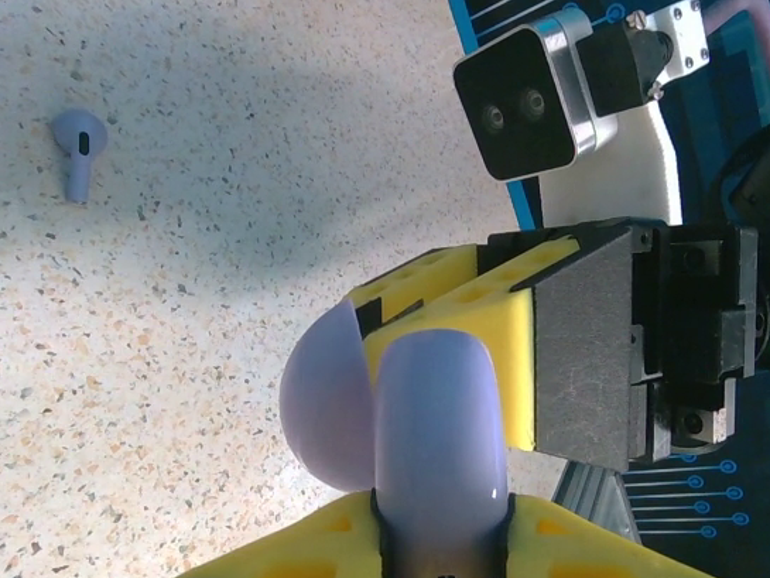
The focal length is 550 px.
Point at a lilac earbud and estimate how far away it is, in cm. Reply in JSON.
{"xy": [81, 133], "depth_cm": 18.1}
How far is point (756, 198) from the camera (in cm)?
19.6
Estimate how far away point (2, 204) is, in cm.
17.1
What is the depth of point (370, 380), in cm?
11.9
